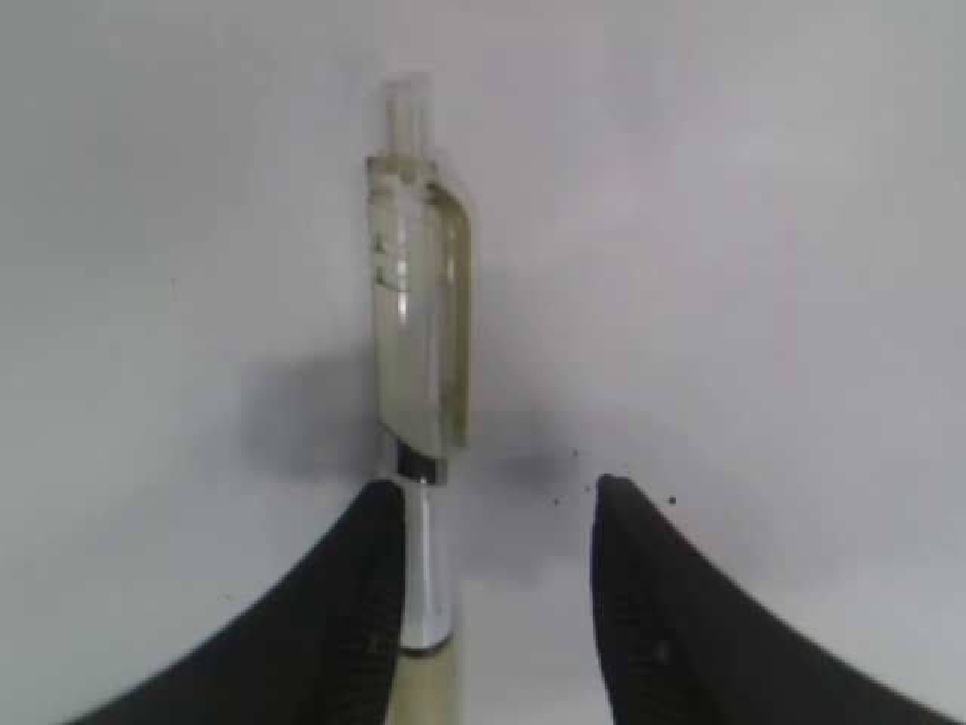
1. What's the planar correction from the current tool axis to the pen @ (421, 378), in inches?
It's 0.5 inches to the left and 1.0 inches up.
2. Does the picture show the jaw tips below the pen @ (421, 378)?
Yes.
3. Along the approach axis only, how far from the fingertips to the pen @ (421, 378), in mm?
About 7 millimetres, forward only.
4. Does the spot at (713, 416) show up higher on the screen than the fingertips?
Yes.
